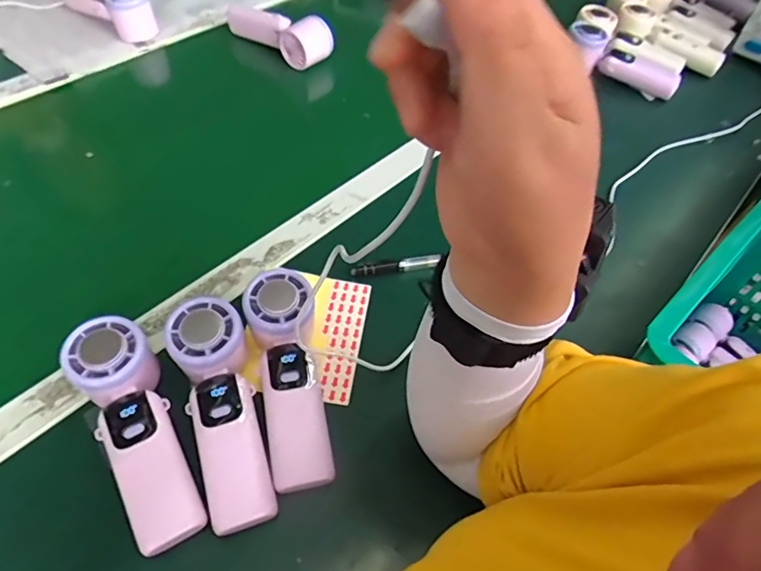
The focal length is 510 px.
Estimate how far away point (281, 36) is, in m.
0.699
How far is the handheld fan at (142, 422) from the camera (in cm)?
36.2
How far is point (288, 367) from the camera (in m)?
0.371
